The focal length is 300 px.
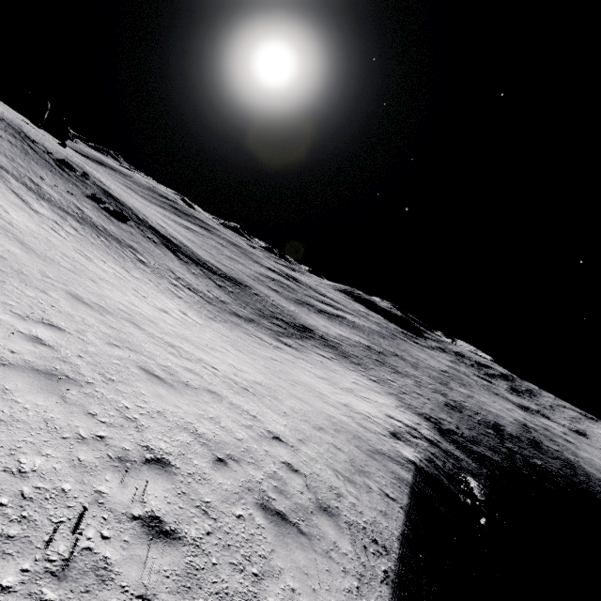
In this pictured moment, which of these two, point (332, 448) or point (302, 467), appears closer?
point (302, 467)

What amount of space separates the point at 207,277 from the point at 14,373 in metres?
36.5

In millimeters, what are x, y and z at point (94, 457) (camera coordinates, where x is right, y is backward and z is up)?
(-2584, -3768, -1972)

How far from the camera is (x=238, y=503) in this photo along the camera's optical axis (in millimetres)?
4820

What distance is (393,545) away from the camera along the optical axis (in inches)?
283

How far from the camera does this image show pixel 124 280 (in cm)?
1720

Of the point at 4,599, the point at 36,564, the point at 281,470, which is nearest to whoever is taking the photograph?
the point at 4,599

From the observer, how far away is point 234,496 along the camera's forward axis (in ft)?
16.1

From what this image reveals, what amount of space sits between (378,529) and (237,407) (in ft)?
15.4

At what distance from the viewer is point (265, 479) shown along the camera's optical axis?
600 centimetres

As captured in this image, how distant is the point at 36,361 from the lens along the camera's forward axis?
486 centimetres

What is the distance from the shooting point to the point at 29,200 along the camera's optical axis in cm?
1873

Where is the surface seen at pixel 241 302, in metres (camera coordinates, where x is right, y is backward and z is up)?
(-7.60, -38.94, -0.30)

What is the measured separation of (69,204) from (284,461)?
29.1 m

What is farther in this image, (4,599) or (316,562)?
(316,562)

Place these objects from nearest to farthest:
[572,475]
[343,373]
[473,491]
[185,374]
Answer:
[185,374] → [473,491] → [343,373] → [572,475]

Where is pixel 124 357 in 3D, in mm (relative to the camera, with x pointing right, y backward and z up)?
(-4170, -7117, -1346)

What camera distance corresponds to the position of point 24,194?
19.0 metres

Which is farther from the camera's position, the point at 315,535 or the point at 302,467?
the point at 302,467

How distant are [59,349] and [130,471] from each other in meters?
3.10

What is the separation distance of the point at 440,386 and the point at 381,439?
145ft

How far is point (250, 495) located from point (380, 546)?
146 inches

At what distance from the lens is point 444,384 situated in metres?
57.5
